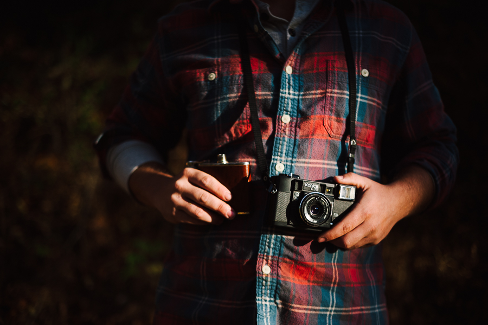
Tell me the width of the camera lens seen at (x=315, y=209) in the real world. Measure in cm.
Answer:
About 4.8 centimetres.
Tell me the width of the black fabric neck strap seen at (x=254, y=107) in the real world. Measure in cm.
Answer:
About 1.0 centimetres.
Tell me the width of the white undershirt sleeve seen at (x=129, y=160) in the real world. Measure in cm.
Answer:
About 9.4 centimetres.
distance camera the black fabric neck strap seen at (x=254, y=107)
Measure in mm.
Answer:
About 570 millimetres.
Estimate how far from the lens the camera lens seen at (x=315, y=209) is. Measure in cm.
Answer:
About 53.5 centimetres.
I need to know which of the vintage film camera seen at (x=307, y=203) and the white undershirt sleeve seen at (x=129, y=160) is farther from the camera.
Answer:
The white undershirt sleeve.
